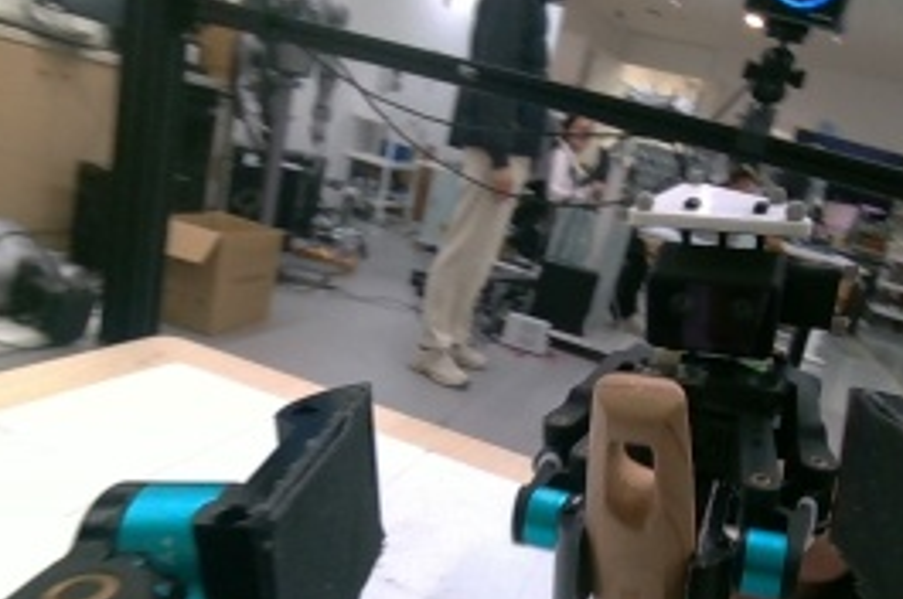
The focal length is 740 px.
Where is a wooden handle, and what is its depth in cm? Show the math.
Location: (638, 495)
Edges: (594, 549), (693, 549)
Span in the image = 693 − 594 = 99 px
True span ≈ 1.9 cm
Depth = focal length × true span ÷ span in the image = 740 × 1.9 ÷ 99 = 14.2 cm
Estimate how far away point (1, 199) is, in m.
2.626
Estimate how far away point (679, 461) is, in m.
0.129
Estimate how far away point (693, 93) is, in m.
4.715
